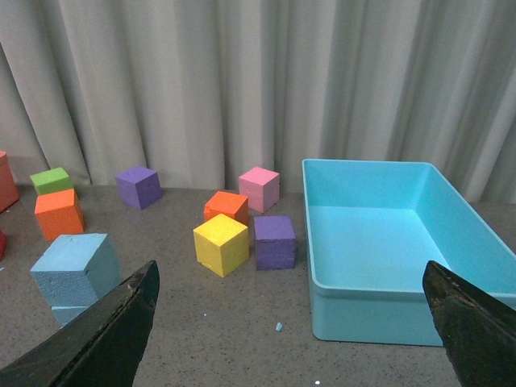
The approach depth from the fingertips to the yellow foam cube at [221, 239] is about 0.287 metres.
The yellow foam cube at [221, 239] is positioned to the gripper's left.
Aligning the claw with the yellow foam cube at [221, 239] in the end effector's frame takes 0.061 metres left and 0.209 metres down.
